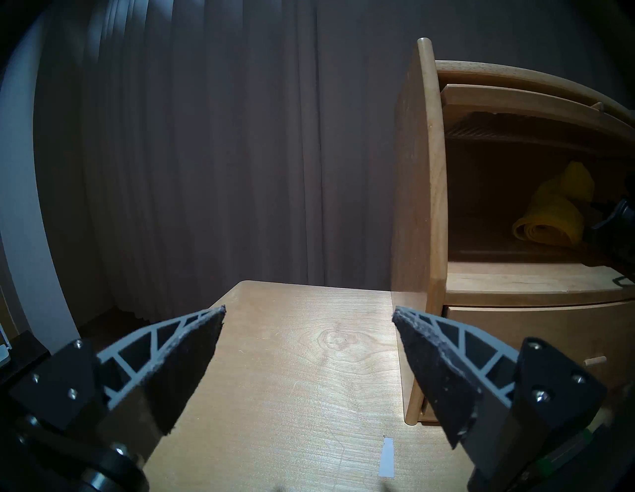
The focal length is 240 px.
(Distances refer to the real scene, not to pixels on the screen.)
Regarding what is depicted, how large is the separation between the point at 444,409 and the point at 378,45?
1.175 metres

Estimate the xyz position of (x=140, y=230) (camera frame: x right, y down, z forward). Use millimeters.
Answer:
(-1063, -84, 1367)

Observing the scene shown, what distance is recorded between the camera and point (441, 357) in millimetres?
72

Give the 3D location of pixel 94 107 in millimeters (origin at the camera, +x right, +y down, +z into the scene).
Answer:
(-1447, -902, 1252)

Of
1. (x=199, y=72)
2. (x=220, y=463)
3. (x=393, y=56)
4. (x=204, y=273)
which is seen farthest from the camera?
(x=204, y=273)

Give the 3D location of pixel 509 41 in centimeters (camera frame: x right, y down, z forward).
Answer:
(78.4, -81.8, 70.3)

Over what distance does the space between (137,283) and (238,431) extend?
1695 millimetres

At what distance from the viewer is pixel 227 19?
953mm

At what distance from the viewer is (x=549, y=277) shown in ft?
0.660

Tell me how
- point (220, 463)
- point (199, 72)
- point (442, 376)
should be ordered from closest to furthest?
1. point (442, 376)
2. point (220, 463)
3. point (199, 72)

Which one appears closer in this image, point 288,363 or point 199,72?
point 288,363

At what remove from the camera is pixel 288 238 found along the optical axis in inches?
45.21

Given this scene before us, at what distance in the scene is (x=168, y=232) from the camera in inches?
51.85

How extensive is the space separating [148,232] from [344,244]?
1163mm

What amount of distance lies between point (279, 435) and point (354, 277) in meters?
0.916

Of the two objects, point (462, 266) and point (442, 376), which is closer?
point (442, 376)

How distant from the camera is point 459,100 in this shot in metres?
0.198

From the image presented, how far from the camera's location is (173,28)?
3.348ft

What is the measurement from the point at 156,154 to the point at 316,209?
931mm

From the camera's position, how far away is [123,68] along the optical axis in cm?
114.3

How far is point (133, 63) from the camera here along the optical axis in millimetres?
1119

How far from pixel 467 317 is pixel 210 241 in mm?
1272

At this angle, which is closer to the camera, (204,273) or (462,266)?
(462,266)
